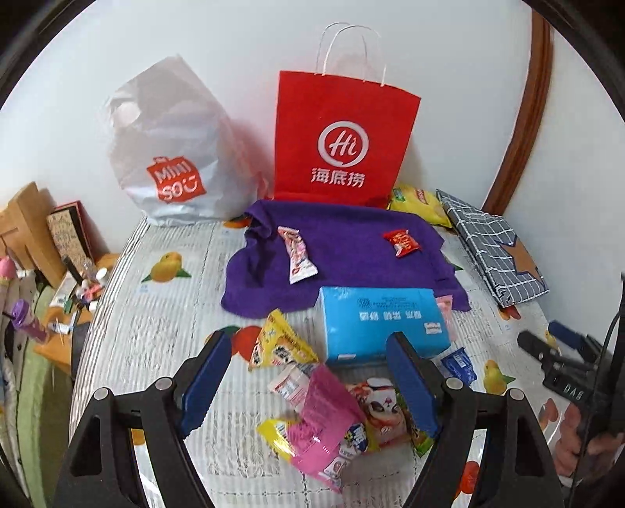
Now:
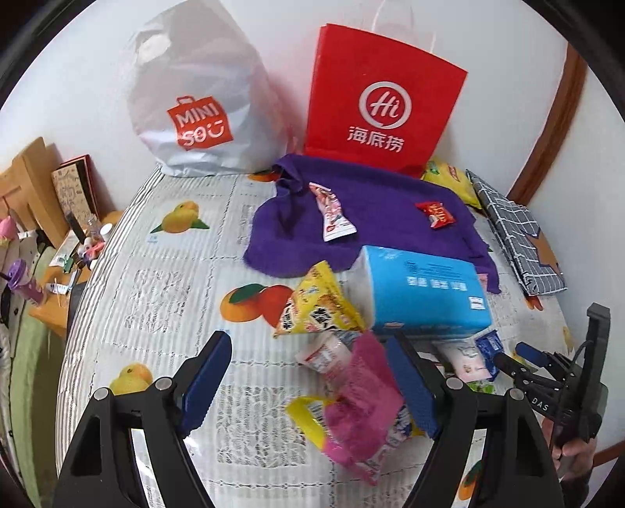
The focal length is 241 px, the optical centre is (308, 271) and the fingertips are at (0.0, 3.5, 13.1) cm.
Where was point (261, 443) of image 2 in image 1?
[241, 458]
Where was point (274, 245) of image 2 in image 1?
[245, 291]
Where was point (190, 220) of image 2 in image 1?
[175, 269]
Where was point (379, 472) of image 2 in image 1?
[340, 482]
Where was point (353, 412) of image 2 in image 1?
[310, 431]
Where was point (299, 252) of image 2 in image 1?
[267, 295]
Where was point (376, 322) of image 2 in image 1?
[329, 356]
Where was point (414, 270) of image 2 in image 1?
[367, 305]
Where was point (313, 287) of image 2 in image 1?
[272, 330]
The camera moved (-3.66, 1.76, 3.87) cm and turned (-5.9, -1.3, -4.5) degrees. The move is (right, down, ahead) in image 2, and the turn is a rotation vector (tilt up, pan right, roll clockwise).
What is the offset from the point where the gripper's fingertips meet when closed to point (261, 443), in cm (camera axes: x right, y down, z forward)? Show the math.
In image 1: (241, 458)
Lens distortion: too large to triangulate
Depth by eye ≈ 16.2 cm
Right of the camera ≈ -4.0 cm
Down from the camera ≈ 14.5 cm
From the fingertips = (right, down, depth) − fingertips = (-4.0, 14.5, 16.2) − (0.0, 3.5, 13.1) = (-4.0, 11.0, 3.1) cm
Between the fingers? no
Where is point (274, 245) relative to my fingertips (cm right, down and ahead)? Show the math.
In image 1: (245, 291)
Lens distortion: too large to triangulate
Depth by eye ≈ 25.0 cm
Right of the camera = (x − centre x) × depth / focal length = (274 − 308) × 25.0 / 241 = -3.5 cm
Down from the camera = (y − centre y) × depth / focal length = (245 − 271) × 25.0 / 241 = -2.7 cm
From the fingertips = (right, down, depth) − fingertips = (-3.5, -2.7, 25.0) − (0.0, 3.5, 13.1) = (-3.5, -6.2, 11.9) cm
Between the fingers? no
